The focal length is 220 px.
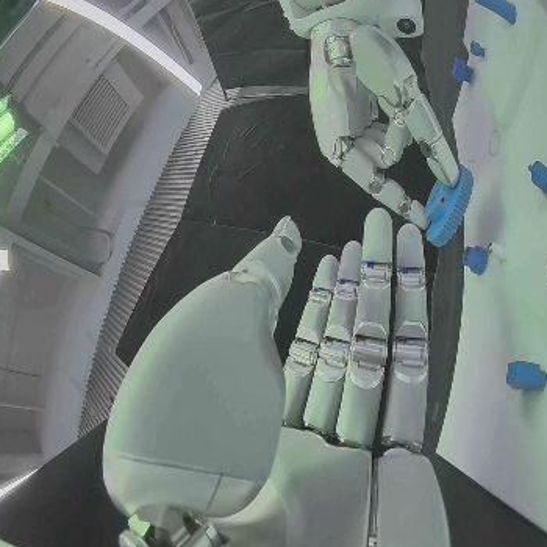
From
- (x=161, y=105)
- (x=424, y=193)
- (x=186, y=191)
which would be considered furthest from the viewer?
(x=161, y=105)

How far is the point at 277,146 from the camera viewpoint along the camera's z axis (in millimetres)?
1040

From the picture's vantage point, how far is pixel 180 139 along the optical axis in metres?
1.452

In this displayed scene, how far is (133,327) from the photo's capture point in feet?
3.231

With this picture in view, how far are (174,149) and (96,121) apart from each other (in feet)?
2.504

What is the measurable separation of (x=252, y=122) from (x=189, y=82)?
0.901m

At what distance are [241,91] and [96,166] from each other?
1305mm

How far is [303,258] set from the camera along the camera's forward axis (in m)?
0.815

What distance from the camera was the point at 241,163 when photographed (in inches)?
43.01

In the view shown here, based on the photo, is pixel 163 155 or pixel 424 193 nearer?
pixel 424 193

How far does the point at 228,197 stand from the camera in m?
1.048

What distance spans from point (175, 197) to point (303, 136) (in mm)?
818

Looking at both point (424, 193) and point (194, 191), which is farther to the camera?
point (194, 191)

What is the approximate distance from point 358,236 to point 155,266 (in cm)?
104.4

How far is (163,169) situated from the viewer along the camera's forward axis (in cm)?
140.4

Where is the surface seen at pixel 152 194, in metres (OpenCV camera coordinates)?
(-0.875, -0.487, 1.358)

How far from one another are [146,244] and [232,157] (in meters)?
0.695

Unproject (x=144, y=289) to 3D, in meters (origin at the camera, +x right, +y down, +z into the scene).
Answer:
(-0.729, 0.060, 1.051)

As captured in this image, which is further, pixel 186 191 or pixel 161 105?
pixel 161 105

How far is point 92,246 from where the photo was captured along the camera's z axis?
1.343m

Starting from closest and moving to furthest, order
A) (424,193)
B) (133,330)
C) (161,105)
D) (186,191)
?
(424,193) < (133,330) < (186,191) < (161,105)

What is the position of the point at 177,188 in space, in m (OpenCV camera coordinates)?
(-0.615, -0.458, 1.249)

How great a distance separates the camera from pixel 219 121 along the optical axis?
1313 mm
